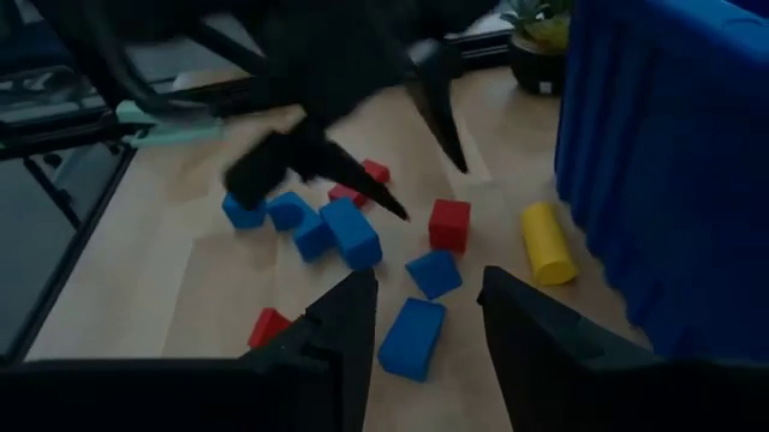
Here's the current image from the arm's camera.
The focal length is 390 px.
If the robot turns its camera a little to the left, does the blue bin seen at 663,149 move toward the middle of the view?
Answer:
no
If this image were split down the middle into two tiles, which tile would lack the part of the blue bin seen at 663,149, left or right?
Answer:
left
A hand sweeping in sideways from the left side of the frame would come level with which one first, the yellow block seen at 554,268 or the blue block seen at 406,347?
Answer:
the blue block
